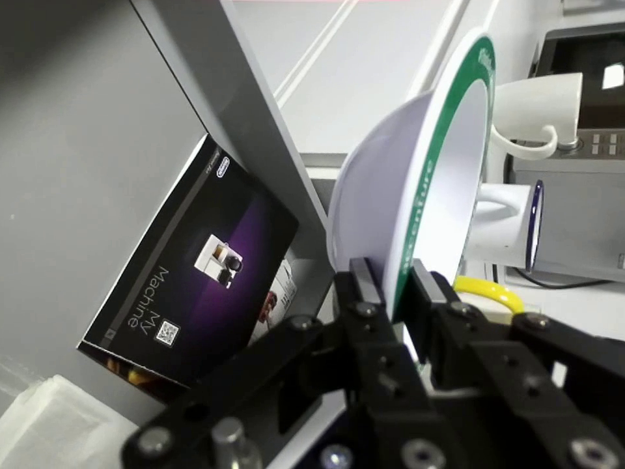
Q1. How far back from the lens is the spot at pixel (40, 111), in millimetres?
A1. 291 mm.

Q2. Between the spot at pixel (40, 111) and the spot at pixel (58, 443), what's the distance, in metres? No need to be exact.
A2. 0.23 m.

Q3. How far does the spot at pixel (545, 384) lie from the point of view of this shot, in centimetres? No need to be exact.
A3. 9 cm.

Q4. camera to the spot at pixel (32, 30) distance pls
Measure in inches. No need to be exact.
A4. 11 in.

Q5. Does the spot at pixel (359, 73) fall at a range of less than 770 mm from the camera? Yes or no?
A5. Yes.

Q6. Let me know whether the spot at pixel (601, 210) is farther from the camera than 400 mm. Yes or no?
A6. Yes.

